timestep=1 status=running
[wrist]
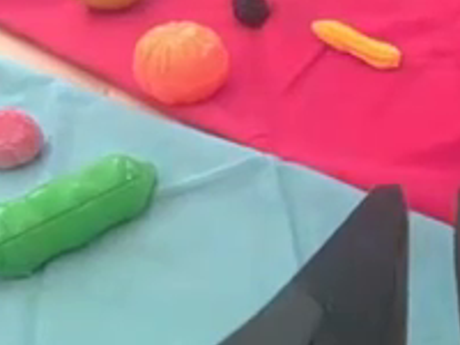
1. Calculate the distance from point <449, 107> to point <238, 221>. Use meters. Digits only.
0.129
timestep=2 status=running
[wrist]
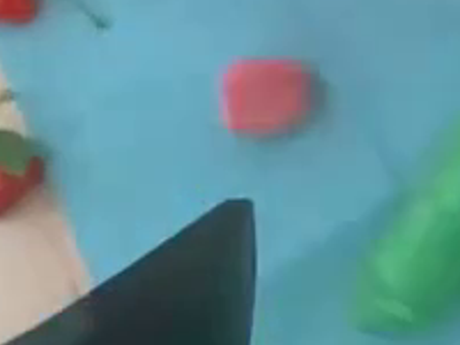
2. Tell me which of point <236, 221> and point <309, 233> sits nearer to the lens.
point <236, 221>
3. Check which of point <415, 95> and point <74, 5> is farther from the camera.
point <74, 5>
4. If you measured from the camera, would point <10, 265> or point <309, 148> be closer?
point <309, 148>
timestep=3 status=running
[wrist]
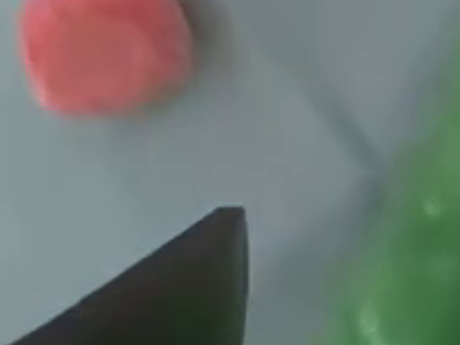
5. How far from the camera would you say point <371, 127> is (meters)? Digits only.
0.140
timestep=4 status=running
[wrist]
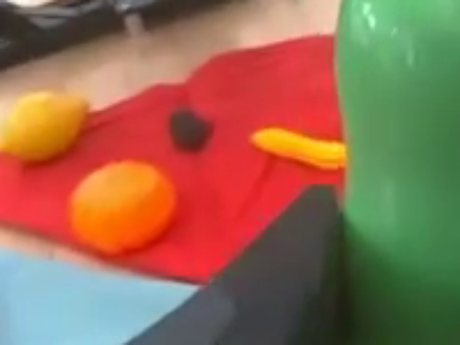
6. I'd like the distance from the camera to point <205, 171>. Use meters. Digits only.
0.443
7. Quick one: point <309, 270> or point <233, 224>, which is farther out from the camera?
point <233, 224>
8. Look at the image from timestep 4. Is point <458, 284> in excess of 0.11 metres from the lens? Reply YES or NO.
NO
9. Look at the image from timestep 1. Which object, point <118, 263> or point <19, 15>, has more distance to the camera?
point <19, 15>
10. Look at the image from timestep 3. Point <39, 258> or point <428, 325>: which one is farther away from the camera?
point <39, 258>
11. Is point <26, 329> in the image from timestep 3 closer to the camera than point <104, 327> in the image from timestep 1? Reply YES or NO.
YES
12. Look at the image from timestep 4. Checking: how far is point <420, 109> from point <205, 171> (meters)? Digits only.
0.362
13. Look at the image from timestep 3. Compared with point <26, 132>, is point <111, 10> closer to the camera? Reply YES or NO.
YES
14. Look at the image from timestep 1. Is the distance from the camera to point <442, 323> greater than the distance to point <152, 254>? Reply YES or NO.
NO
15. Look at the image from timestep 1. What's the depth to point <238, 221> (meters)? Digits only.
0.352
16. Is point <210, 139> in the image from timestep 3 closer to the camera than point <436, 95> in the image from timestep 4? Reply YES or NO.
NO
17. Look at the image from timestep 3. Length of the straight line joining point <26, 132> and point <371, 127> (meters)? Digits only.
0.078
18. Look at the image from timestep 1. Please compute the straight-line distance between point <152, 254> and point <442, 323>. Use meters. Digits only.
0.132
